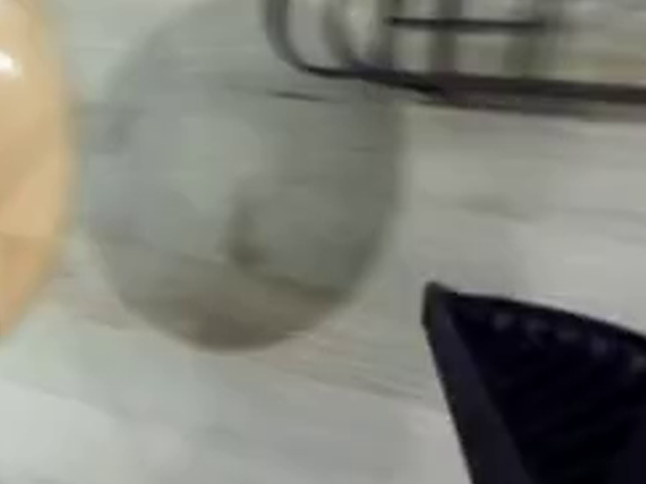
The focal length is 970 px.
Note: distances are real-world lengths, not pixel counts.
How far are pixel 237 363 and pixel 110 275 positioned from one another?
0.302 feet

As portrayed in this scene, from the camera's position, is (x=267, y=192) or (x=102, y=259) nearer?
(x=267, y=192)

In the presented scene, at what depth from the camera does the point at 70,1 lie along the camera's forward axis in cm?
55.5

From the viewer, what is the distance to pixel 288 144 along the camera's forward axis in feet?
1.62

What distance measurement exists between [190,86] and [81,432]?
0.20 m

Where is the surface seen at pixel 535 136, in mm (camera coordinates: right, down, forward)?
(93, -47, 448)

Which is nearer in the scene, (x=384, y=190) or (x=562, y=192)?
(x=562, y=192)

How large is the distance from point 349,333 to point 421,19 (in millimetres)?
153

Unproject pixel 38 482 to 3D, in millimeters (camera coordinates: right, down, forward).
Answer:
(-161, 137, 536)

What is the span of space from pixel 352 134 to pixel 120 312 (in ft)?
0.53

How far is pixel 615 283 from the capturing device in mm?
430

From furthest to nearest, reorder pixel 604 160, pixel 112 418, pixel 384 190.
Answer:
pixel 112 418, pixel 384 190, pixel 604 160

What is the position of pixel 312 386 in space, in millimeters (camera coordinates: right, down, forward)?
(-6, 71, 479)

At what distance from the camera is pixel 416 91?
47.1cm

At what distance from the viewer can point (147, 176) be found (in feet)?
1.72

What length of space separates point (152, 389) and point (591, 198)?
0.784 feet

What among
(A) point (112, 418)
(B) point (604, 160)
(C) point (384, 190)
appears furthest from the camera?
(A) point (112, 418)

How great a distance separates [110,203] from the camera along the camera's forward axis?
53.3 cm

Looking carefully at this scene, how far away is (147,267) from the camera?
0.52m

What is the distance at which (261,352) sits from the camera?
49.0 cm

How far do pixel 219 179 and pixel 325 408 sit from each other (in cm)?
13.0

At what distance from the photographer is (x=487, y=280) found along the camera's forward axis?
0.45m

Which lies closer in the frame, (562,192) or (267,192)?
(562,192)
